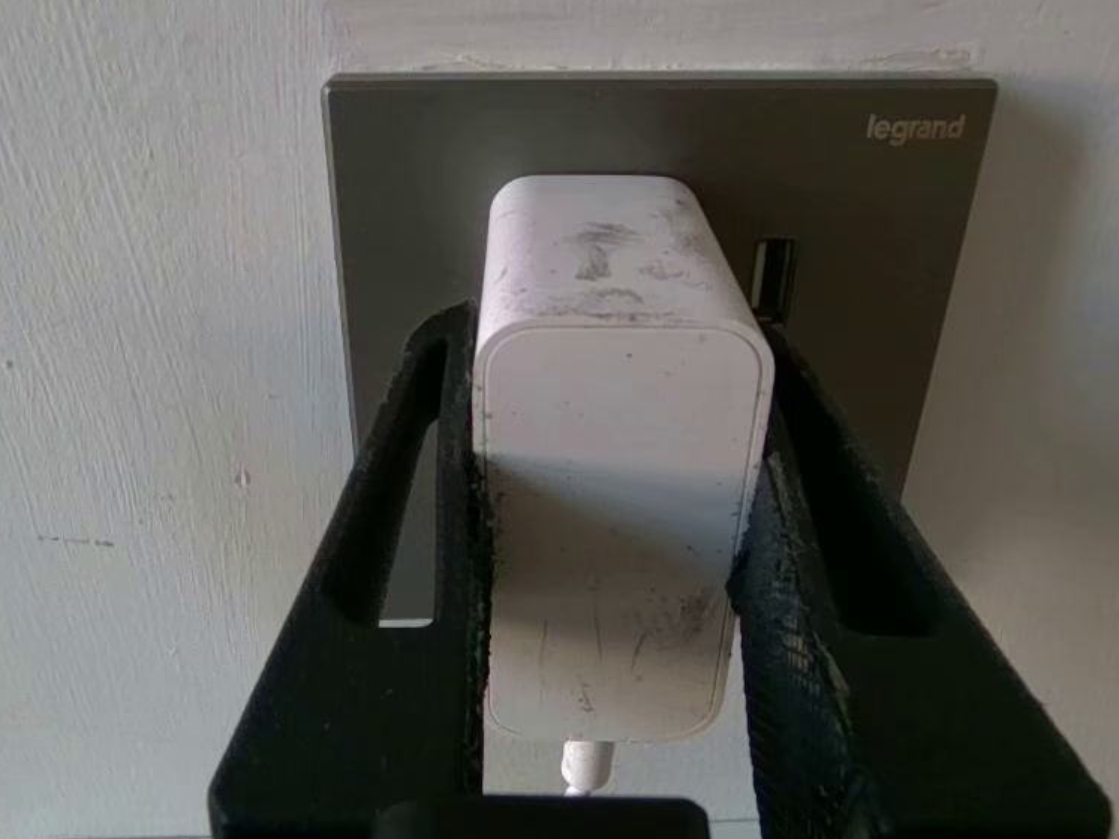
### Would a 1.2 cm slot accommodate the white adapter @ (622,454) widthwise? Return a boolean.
false

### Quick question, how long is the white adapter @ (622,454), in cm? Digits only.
7.0

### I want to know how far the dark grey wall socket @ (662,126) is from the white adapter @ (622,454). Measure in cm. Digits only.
5.2

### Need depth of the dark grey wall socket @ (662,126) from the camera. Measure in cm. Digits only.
12.9

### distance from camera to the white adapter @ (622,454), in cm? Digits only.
9.8

